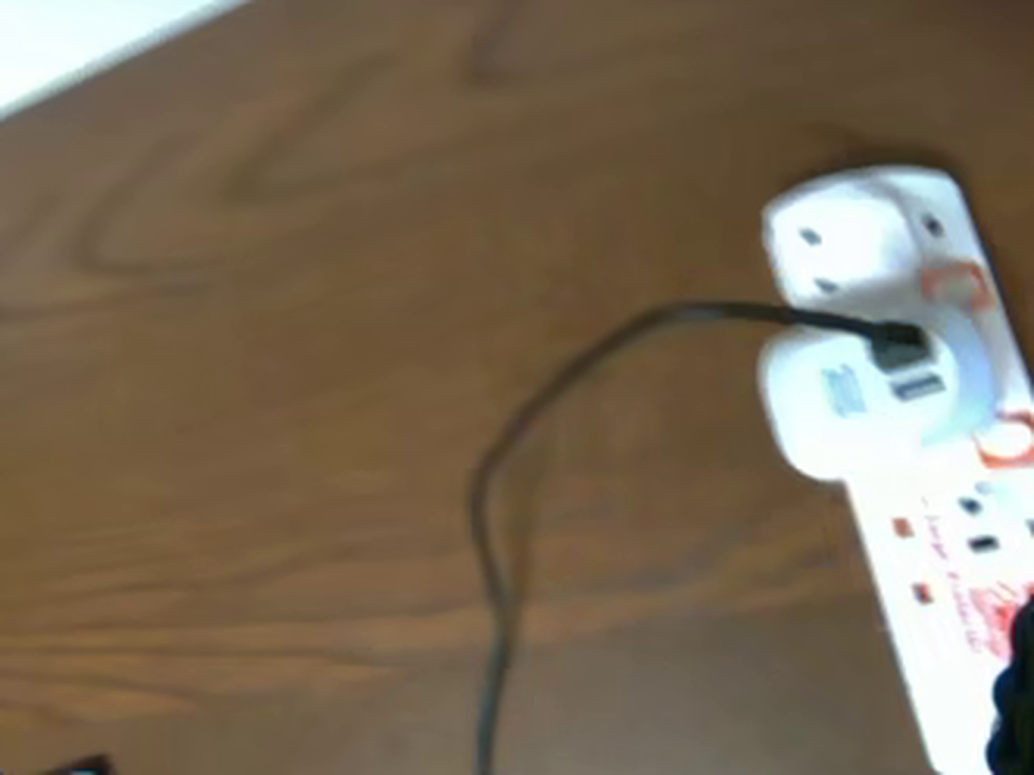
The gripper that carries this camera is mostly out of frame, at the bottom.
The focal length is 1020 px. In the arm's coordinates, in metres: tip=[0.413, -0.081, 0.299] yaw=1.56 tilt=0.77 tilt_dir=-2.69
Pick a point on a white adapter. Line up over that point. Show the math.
White adapter: at (919, 426)
Going straight down, the gripper lands at: (797, 668)
Offset right in the picture ≈ 0.047 m
Offset up in the picture ≈ 0.074 m
Picture right, in the arm's axes = (cos(yaw), sin(yaw)) = (cos(1.56), sin(1.56)) = (0.011, 1.000)
Picture up, in the arm's axes = (-sin(yaw), cos(yaw)) = (-1.000, 0.011)
Move = offset right × picture right + offset up × picture up = 0.047 × (0.011, 1.000) + 0.074 × (-1.000, 0.011) = (-0.073, 0.048) m
Target = tip + move = (0.413, -0.081) + (-0.073, 0.048) = (0.340, -0.033) m
Distance to move = √((-0.073)² + 0.048²) = 0.087 m
Lined up to begin with (within 0.02 m)? 0.087 ≥ 0.02, so no
